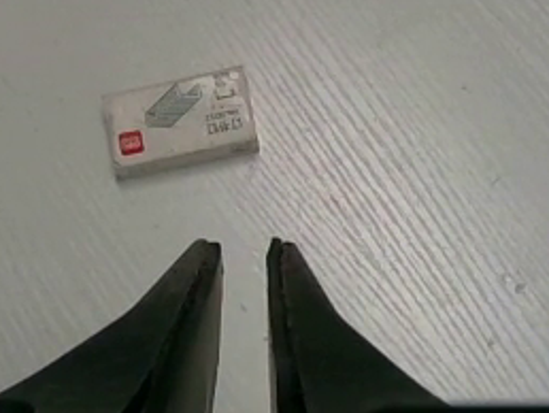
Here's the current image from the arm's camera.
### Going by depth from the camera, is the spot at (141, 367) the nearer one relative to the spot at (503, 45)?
Yes

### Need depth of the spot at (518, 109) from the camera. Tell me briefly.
Close to 32.2 cm.

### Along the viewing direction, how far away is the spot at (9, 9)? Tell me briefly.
33.5 cm, roughly.

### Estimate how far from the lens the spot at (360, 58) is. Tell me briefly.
It's about 32.7 cm away.

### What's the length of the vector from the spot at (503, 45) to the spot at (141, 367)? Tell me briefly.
Looks like 27.1 cm.

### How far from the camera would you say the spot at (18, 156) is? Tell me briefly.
I'd estimate 32.2 cm.

